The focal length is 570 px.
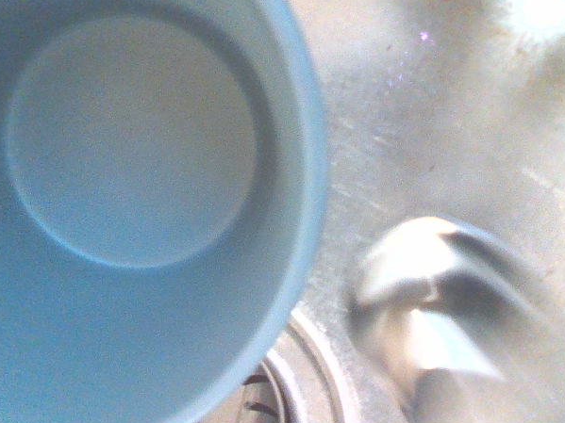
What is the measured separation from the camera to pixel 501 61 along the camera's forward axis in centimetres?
17.3

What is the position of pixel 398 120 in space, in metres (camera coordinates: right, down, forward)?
(0.036, -0.028, 0.177)

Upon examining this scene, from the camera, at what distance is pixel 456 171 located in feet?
0.586

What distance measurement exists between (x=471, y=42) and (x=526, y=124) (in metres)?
0.030

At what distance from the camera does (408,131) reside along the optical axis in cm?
17.7

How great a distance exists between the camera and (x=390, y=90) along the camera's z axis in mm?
175

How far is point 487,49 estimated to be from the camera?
6.78 inches

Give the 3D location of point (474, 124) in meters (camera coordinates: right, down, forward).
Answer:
(0.059, -0.027, 0.176)

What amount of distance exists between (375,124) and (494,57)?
1.56 inches

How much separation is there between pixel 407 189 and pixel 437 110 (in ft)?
0.085

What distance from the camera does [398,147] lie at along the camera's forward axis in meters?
0.178

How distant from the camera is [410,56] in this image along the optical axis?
0.569 ft

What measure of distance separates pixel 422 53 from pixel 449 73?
1.0 centimetres

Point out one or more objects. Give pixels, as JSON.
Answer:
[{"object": "spoon", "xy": [434, 293]}]

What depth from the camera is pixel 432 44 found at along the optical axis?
6.80 inches
